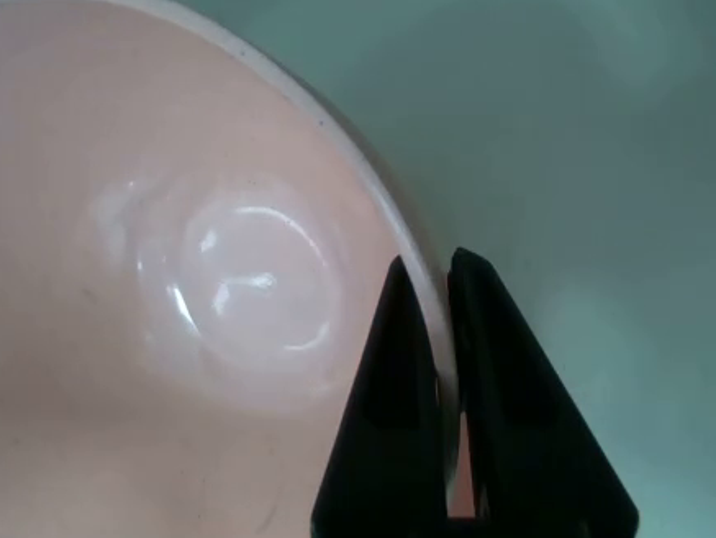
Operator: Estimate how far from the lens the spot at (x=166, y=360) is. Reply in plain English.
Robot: I'd estimate 17.2cm.
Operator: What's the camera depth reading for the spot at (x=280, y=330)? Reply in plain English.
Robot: About 16.3cm.
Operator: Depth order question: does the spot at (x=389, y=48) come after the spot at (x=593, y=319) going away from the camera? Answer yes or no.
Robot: yes
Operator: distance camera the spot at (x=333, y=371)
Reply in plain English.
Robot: 15.9cm.
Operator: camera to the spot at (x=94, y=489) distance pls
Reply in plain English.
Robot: Around 15.8cm.
